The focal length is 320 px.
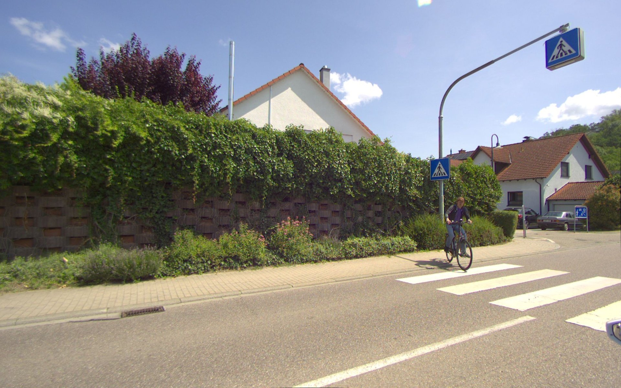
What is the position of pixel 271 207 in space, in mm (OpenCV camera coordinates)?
(-1178, 305, 9106)

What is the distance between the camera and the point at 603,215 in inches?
842

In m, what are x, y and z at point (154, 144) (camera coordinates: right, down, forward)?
(-3.49, -1.09, 7.00)

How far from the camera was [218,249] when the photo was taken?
7350mm

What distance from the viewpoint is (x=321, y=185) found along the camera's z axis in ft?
32.2

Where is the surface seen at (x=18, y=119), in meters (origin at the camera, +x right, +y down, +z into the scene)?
(-5.17, -1.29, 5.60)

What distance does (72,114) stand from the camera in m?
6.27

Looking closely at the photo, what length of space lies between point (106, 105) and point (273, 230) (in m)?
4.81

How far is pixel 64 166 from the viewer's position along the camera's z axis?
6387 millimetres

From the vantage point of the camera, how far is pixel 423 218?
36.3ft

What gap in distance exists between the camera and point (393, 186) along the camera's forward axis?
10701mm

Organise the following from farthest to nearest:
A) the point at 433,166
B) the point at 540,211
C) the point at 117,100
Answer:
1. the point at 540,211
2. the point at 433,166
3. the point at 117,100

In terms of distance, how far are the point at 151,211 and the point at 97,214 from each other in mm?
1057

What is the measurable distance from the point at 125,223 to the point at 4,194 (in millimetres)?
2162

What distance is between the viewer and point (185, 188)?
26.2 feet

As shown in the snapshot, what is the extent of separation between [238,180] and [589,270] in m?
8.56

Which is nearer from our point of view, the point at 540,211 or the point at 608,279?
the point at 608,279

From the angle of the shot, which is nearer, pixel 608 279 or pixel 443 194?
pixel 608 279

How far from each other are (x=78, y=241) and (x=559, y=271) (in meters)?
10.4

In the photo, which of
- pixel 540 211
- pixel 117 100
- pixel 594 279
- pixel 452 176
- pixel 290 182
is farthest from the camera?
pixel 540 211

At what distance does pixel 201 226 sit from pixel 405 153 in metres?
7.53

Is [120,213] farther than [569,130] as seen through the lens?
No

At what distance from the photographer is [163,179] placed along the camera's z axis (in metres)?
7.75
